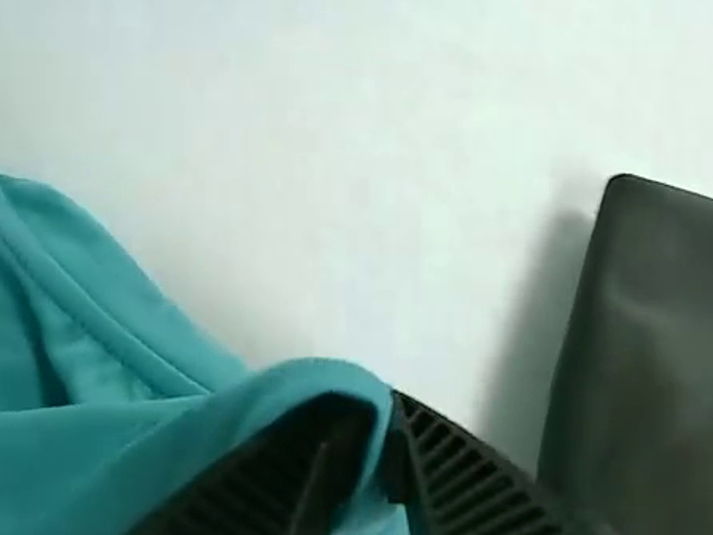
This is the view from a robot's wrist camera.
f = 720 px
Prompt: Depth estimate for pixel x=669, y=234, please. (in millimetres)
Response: 225 millimetres

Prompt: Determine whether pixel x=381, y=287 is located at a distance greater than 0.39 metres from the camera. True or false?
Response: false

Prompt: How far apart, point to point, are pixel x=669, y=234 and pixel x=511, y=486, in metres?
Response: 0.154 metres

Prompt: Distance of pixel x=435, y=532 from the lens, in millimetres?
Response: 91 millimetres

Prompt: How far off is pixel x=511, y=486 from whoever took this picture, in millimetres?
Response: 99 millimetres

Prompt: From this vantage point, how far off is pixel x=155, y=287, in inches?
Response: 8.7 inches

